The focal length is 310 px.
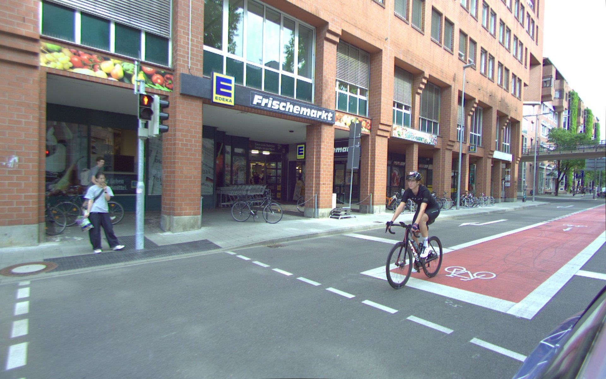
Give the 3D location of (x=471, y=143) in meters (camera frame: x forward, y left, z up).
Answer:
(22.45, -12.38, 2.91)

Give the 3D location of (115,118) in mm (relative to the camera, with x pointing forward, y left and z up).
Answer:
(11358, 6646, 2348)

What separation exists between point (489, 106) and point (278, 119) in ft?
67.0

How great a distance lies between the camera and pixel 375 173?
14790mm

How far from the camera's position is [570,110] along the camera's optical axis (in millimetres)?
59354

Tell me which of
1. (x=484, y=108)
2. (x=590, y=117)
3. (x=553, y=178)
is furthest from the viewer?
(x=590, y=117)

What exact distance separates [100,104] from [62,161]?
225cm

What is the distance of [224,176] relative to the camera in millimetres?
15255

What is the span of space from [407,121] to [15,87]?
53.6 feet

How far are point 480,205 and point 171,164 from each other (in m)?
20.8

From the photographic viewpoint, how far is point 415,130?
1722cm

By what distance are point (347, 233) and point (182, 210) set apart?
4923 millimetres

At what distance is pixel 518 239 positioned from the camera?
9027 mm

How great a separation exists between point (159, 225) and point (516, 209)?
22401 millimetres

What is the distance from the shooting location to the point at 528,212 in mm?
18646

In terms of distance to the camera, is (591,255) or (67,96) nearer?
(591,255)

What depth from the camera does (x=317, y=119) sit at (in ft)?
40.8

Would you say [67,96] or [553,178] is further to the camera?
[553,178]

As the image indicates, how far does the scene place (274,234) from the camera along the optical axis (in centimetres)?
857

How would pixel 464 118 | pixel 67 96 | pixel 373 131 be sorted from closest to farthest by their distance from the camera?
pixel 67 96 → pixel 373 131 → pixel 464 118

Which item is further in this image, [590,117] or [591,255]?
[590,117]

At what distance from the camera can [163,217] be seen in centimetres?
891

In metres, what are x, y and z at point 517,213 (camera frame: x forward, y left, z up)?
(18.06, -12.61, -1.53)
